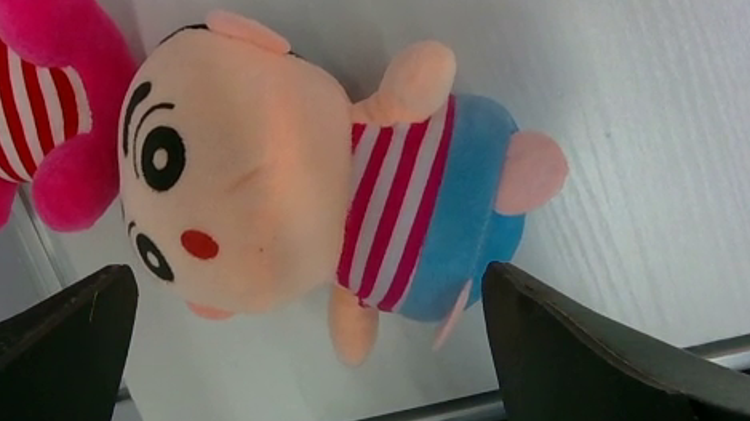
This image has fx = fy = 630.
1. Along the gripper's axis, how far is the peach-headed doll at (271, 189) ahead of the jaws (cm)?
around 5.8 cm
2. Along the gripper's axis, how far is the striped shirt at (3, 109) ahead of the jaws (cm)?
around 12.5 cm
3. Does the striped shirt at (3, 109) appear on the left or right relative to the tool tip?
left
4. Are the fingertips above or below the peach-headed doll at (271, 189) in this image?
below
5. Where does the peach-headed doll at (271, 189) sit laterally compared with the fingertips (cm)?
1.2 cm left
